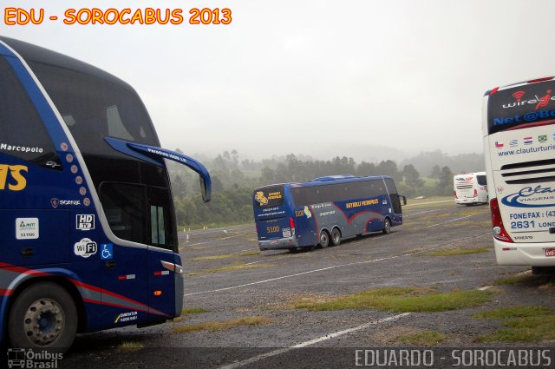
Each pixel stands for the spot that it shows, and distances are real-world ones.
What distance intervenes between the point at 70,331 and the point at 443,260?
14.1 metres

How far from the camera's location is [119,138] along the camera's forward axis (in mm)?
9328

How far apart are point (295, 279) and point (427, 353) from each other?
10947 millimetres

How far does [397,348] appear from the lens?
7957 millimetres

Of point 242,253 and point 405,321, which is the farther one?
point 242,253

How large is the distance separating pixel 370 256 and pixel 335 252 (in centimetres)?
428

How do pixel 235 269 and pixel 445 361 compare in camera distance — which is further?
pixel 235 269

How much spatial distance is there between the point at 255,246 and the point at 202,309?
2606cm

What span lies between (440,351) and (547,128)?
20.7 feet

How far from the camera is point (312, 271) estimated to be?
20625mm

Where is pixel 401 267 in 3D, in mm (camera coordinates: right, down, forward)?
(3849, 2575, 18984)

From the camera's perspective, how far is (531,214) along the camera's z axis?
12297 mm

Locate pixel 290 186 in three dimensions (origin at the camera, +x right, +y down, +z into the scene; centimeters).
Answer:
(67, 9, 3042)

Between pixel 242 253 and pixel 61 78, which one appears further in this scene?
pixel 242 253

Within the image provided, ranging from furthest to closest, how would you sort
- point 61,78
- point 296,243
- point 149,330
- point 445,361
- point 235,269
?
1. point 296,243
2. point 235,269
3. point 149,330
4. point 61,78
5. point 445,361

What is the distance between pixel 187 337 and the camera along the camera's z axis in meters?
9.85

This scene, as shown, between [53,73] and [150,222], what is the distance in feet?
8.79

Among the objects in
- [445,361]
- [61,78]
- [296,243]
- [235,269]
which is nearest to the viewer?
[445,361]

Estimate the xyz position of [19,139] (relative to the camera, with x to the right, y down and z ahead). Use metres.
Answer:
(-3.33, -0.58, 7.93)

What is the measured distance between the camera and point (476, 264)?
17875 mm

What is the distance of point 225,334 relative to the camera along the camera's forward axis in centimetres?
977

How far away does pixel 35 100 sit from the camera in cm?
823

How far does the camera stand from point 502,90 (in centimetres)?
1275
